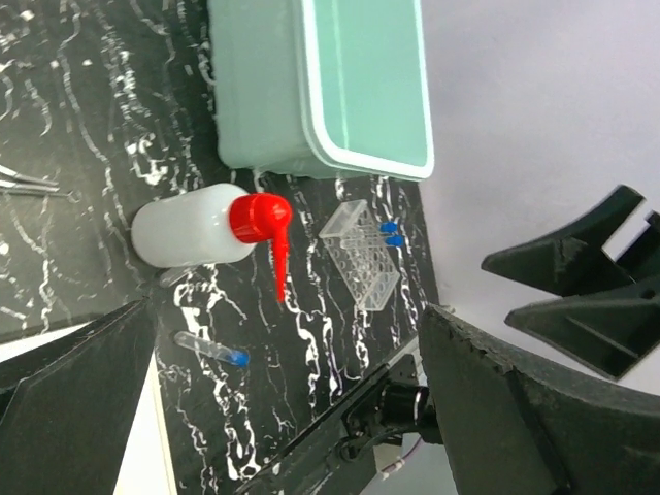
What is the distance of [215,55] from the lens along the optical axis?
0.435 metres

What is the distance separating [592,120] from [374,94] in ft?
1.160

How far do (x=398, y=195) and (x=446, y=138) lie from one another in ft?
0.463

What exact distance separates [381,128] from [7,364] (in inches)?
19.37

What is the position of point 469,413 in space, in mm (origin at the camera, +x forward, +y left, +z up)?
(107, -33, -39)

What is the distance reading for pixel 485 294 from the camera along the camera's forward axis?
2.715 ft

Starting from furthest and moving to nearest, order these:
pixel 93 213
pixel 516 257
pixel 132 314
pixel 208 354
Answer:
pixel 208 354, pixel 516 257, pixel 93 213, pixel 132 314

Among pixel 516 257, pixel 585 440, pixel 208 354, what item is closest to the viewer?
pixel 585 440

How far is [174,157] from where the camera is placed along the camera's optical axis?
0.402 metres

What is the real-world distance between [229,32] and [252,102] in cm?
8.2

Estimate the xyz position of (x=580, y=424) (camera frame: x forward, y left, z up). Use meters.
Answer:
(0.068, -0.037, -0.026)

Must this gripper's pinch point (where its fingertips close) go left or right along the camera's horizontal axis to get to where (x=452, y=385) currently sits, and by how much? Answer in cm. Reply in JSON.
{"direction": "right", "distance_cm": 4.7}

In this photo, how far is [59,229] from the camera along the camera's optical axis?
31.4 cm

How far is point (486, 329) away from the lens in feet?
2.773

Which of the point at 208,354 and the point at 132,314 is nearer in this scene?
the point at 132,314

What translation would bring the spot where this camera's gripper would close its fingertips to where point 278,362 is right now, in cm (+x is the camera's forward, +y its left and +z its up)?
(34.6, 4.2, -10.9)

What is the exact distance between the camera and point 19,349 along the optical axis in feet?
0.924

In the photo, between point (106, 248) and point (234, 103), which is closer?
point (106, 248)

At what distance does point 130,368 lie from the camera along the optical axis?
0.121 meters

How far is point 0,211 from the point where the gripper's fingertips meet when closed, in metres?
0.253

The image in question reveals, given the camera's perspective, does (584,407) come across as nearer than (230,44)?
Yes

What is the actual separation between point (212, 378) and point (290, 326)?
0.121 meters

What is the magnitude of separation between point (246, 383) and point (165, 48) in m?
0.336

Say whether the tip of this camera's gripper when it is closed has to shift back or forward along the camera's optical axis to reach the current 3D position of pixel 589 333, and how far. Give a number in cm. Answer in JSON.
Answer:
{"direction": "forward", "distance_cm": 16.1}

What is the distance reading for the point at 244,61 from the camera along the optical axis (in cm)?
40.1

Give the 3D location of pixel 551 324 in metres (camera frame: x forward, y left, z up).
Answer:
(0.311, -0.147, -0.052)

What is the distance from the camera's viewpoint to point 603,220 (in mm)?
360
